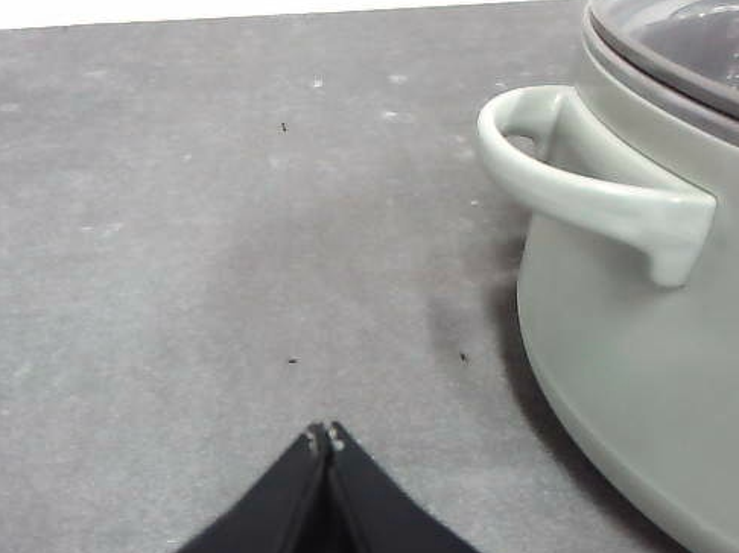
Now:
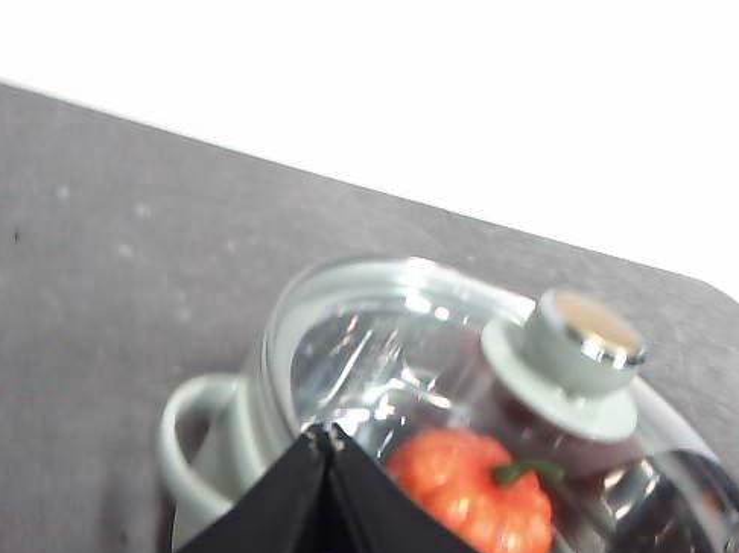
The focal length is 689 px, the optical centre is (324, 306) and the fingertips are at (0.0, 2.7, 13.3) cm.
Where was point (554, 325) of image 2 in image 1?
out of view
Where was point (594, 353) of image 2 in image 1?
out of view
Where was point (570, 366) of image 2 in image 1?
out of view
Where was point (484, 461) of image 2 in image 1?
out of view
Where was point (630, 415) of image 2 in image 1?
out of view
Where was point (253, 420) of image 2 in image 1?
[609, 119]
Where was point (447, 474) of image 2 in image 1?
out of view
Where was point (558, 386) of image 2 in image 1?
out of view
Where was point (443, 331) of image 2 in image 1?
out of view
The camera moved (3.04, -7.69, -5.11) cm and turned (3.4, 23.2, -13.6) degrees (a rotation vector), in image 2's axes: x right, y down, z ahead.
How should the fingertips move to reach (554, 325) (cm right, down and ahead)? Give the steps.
Match in image 1: out of view, so can't triangulate
Depth by eye ≈ 26.8 cm
Right of the camera = (x - centre x) * depth / focal length = (554 - 324) * 26.8 / 689 = 8.9 cm
Down from the camera = (y - centre y) * depth / focal length = (325 - 306) * 26.8 / 689 = 0.7 cm
Offset = (right, down, depth) - fingertips = (8.9, 0.7, 26.8) - (0.0, 2.7, 13.3) = (8.9, -2.0, 13.5) cm
Would the fingertips close on that exact spot? no
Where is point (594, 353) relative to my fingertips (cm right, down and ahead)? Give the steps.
Match in image 1: out of view, so can't triangulate
Depth by eye ≈ 26.1 cm
Right of the camera = (x - centre x) * depth / focal length = (594 - 324) * 26.1 / 689 = 10.2 cm
Down from the camera = (y - centre y) * depth / focal length = (353 - 306) * 26.1 / 689 = 1.8 cm
Offset = (right, down, depth) - fingertips = (10.2, 1.8, 26.1) - (0.0, 2.7, 13.3) = (10.2, -0.9, 12.8) cm
Would the fingertips close on that exact spot? no
